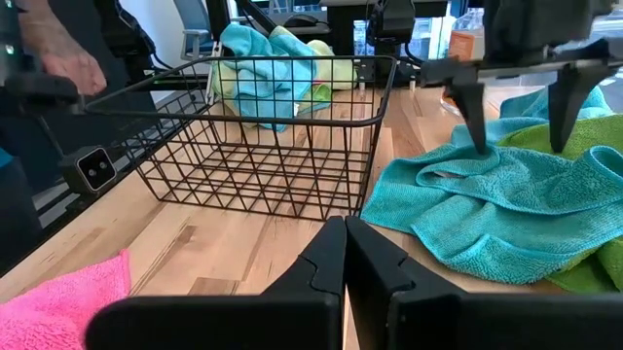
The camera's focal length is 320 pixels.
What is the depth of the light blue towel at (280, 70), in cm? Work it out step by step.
Actual size ≈ 14.6 cm
Opposite edges: (235, 70), (315, 70)
Apparent size = 315 - 235 = 80 px
Depth = focal length * actual size / apparent size = 320 * 14.6 / 80 = 58.4 cm
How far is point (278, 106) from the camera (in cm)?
54.4
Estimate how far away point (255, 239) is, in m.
0.31
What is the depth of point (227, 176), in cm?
41.6
